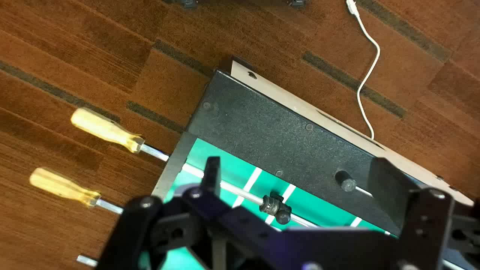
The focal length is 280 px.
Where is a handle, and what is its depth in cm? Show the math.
Location: (87, 120)
Opposite edges: (103, 139), (112, 120)
Apparent size = sqrt((112 - 103)**2 + (139 - 120)**2) = 21 px
Real size ~ 3.6 cm
Distance from the camera = focal length * real size / apparent size = 280 * 3.6 / 21 = 48.0 cm
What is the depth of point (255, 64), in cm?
131.9
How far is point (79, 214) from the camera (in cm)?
160.5
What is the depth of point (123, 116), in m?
1.39
